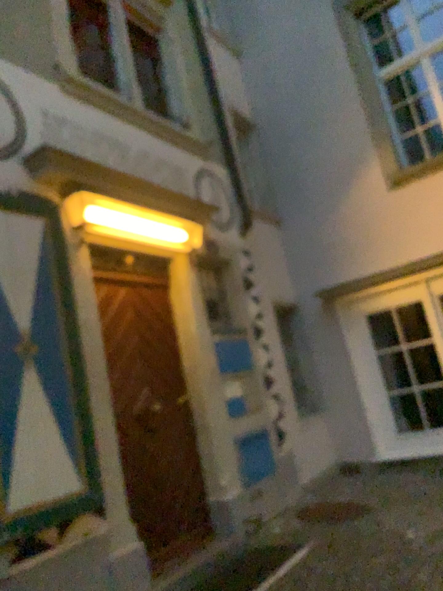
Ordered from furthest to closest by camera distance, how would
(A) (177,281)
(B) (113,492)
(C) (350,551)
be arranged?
1. (A) (177,281)
2. (C) (350,551)
3. (B) (113,492)

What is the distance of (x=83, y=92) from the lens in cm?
409

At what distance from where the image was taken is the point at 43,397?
2854 mm

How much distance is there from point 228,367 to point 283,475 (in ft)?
4.11

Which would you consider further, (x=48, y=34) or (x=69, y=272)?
(x=48, y=34)

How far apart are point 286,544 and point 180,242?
2.65m

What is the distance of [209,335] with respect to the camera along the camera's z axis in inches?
182

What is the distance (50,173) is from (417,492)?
13.7 ft

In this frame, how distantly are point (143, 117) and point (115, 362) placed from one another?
7.86 feet

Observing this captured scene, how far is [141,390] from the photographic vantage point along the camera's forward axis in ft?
13.0

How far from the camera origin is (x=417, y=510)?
13.7ft

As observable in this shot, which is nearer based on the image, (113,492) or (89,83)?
(113,492)

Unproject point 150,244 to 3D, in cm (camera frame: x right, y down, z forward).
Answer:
(-60, -38, 425)

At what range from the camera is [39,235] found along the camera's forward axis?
3.17 meters

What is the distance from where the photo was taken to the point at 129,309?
162 inches

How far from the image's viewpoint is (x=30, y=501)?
2633 millimetres

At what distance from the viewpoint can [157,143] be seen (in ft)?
15.9

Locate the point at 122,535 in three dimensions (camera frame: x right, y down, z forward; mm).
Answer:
(-632, 1587, 3215)

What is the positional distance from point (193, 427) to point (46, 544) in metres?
1.75

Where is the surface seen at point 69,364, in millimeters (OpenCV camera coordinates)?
(-947, 473, 3127)

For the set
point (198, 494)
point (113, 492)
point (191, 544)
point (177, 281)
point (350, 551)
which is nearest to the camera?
point (113, 492)

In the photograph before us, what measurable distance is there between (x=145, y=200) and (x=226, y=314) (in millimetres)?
1442

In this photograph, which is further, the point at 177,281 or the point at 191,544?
the point at 177,281
